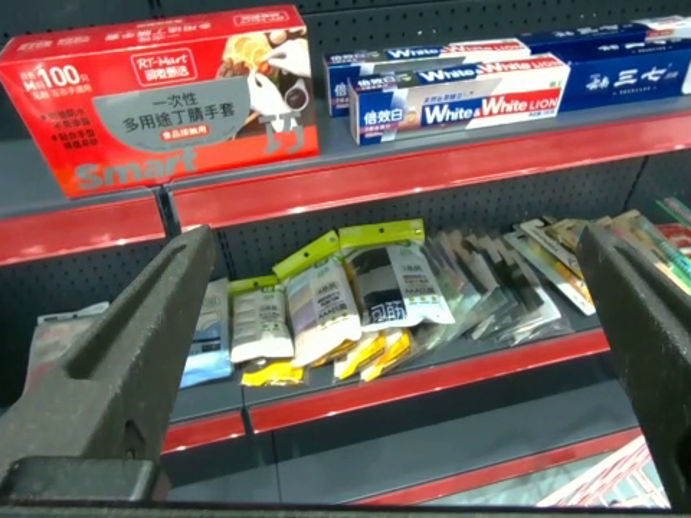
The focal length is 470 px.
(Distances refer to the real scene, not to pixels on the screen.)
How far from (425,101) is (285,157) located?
0.144 metres

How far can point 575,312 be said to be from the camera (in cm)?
78.9

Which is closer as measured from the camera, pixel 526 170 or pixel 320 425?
pixel 526 170

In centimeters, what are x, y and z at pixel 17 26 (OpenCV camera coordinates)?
(-39.3, -27.9, 57.3)

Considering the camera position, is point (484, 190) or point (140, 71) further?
point (484, 190)

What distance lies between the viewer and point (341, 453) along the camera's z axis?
3.323 ft

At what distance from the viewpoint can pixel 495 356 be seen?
0.741 metres

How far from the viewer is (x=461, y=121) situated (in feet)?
1.559

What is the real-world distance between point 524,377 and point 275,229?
0.659 m

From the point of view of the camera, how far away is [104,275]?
0.822m

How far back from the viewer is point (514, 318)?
30.04 inches

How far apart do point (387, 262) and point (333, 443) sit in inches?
18.61

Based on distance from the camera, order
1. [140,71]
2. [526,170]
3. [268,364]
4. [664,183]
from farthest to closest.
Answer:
[664,183] → [268,364] → [526,170] → [140,71]

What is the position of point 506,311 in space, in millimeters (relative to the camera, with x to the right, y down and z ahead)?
(258, 86, 767)

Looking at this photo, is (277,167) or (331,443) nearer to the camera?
(277,167)

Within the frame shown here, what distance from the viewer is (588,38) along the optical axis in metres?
0.530

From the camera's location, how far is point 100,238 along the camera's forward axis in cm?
43.2

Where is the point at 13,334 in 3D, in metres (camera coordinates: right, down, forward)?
(-0.588, 0.134, 0.844)

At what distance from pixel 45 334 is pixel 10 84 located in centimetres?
55.5

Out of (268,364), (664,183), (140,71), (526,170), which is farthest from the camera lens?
(664,183)

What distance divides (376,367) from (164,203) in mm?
413

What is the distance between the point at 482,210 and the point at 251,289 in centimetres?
46.8

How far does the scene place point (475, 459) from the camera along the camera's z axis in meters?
0.990
